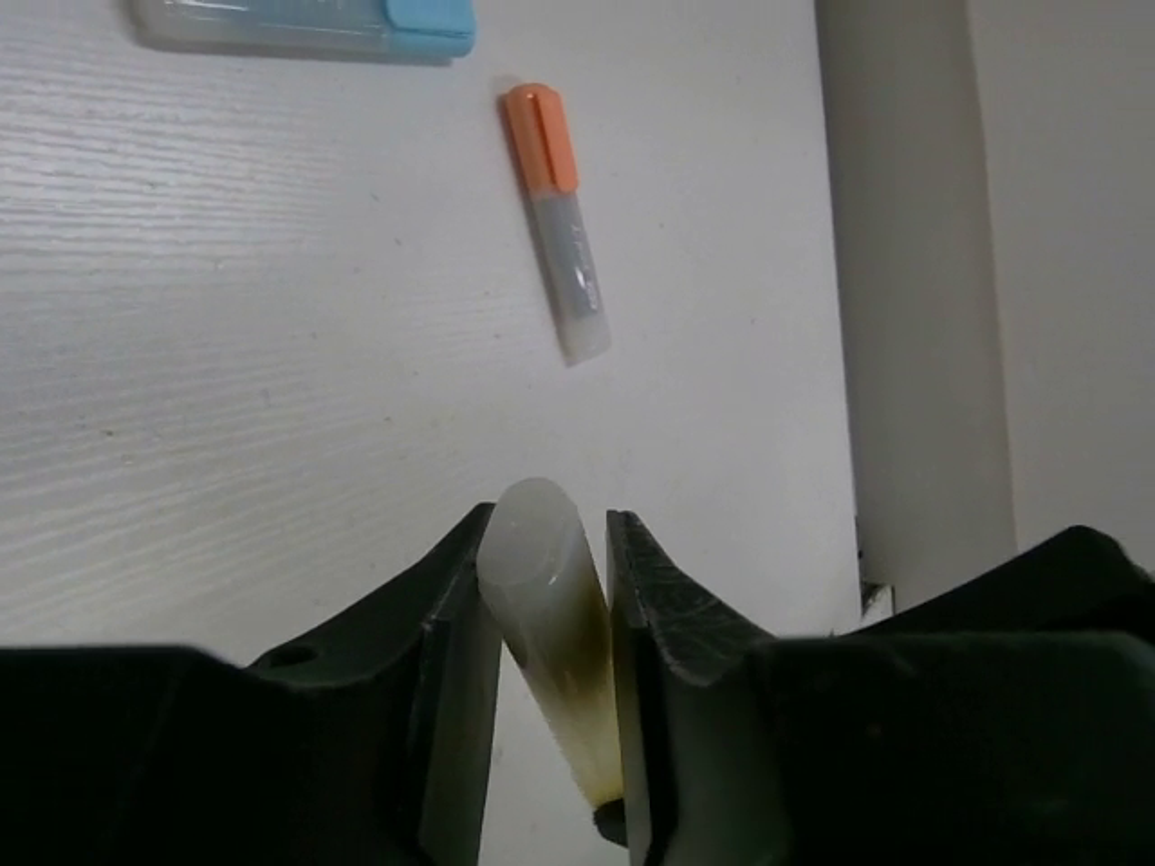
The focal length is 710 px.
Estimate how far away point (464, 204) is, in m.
0.275
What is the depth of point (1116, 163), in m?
0.529
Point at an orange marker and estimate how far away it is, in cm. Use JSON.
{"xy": [535, 112], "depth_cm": 28.8}
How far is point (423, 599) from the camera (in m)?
0.093
